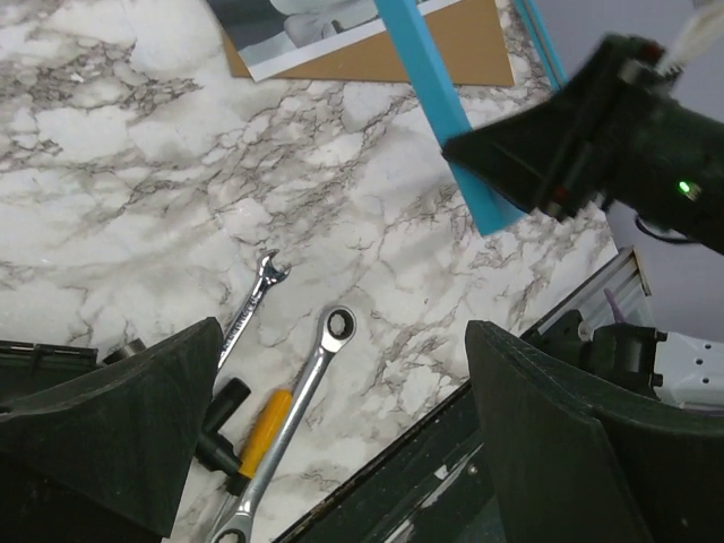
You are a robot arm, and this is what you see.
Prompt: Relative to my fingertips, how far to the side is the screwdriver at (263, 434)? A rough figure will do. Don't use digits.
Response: Eight centimetres left.

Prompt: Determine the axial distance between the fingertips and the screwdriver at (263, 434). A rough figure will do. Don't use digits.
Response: Five centimetres.

